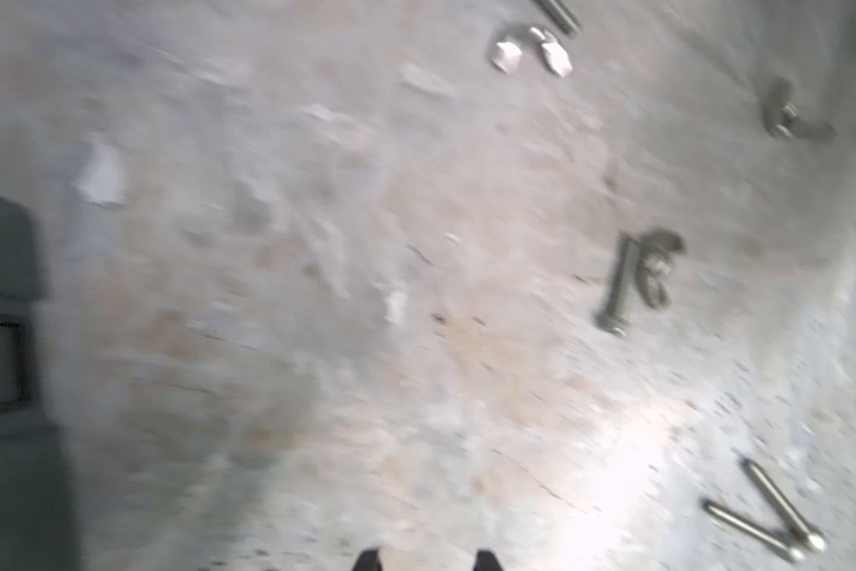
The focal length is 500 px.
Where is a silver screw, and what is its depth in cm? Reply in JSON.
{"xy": [729, 518], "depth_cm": 18.8}
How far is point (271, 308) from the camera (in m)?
0.181
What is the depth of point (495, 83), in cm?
19.1
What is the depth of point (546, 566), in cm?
18.3
